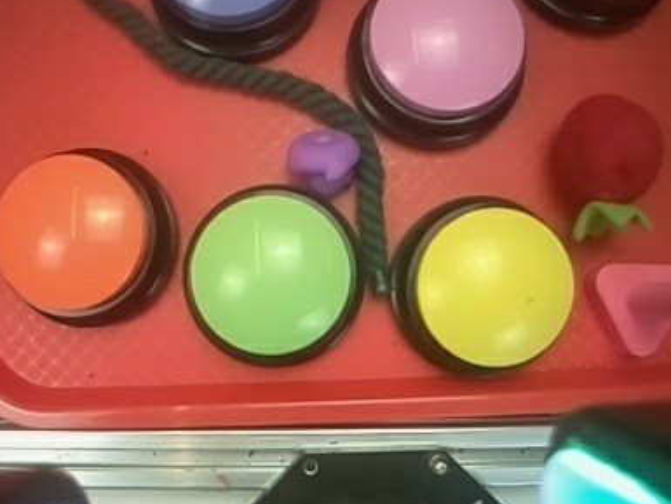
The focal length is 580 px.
### For a 0.1 m opening, is the yellow button narrow enough?
Yes.

### Width of the small fuzzy dark-red strawberry please. (Unit: meters) Roughly is fine.
Approximately 0.05 m.

### Which has the lower depth value, the red tray or the small fuzzy dark-red strawberry?
The small fuzzy dark-red strawberry.

